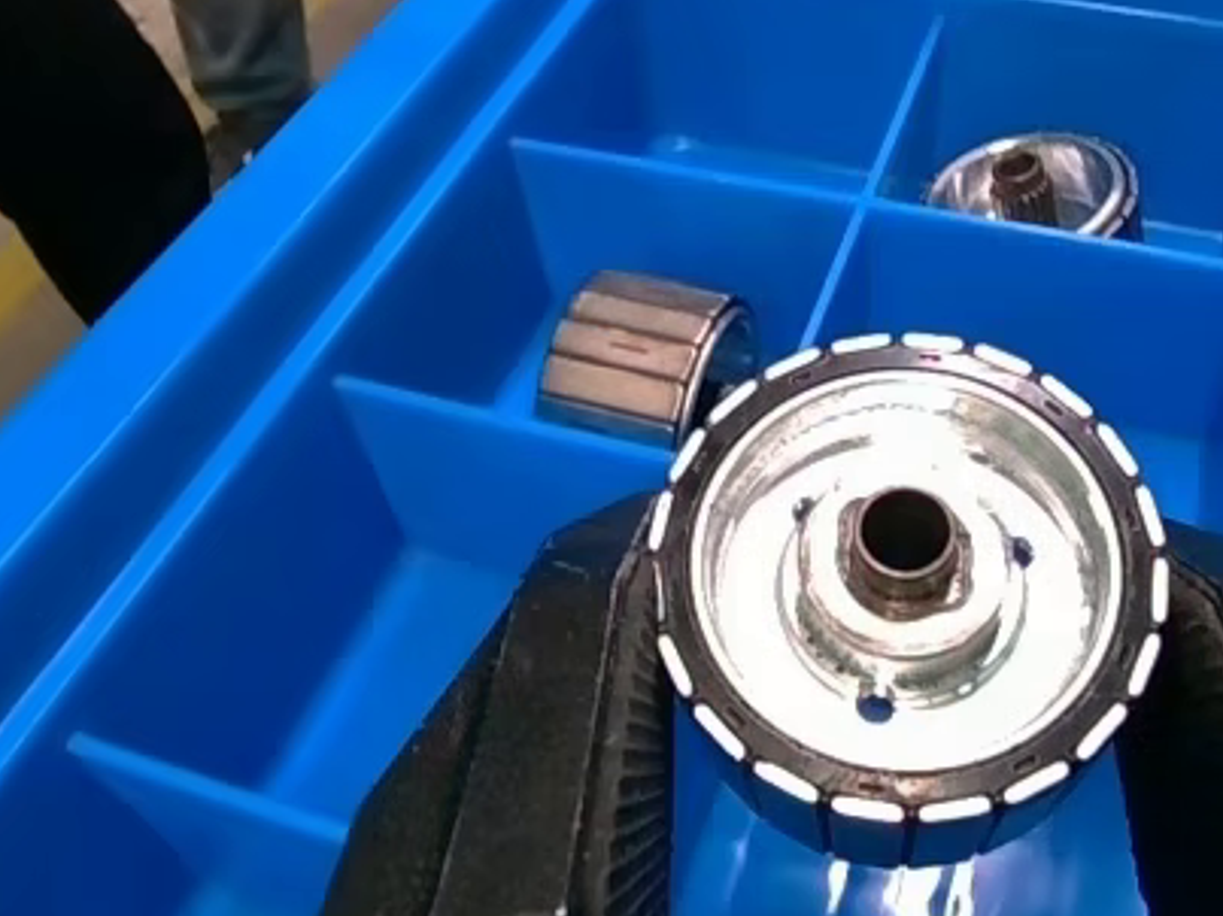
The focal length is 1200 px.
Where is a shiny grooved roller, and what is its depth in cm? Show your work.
Position in the image: (905, 538)
Endpoints: (706, 423), (1094, 753)
Apparent span = sqrt((1094 - 706)^2 + (753 - 423)^2) = 509 px
Real span: about 3.6 cm
Distance = focal length * real span / apparent span = 1200 * 3.6 / 509 = 8.5 cm
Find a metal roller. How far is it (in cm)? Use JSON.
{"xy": [650, 347], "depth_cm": 15.0}
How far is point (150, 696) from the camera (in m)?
0.121
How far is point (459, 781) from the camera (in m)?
0.066
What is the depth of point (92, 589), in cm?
11.6
